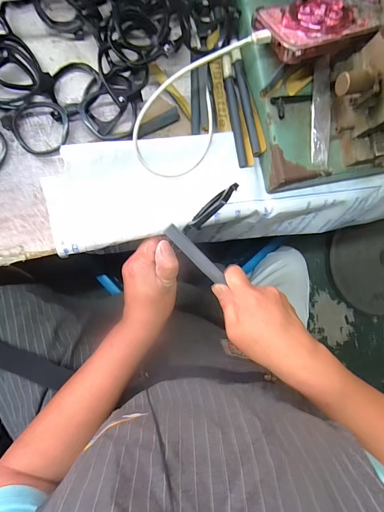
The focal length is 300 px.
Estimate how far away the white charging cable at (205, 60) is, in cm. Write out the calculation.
Edge pixels: (258, 30), (174, 178)
Physical size ≈ 17.0 cm
Apparent size = √((258 − 174)² + (178 − 30)²) = 170 px
Distance = focal length × physical size / apparent size = 300 × 17.0 / 170 = 30.0 cm
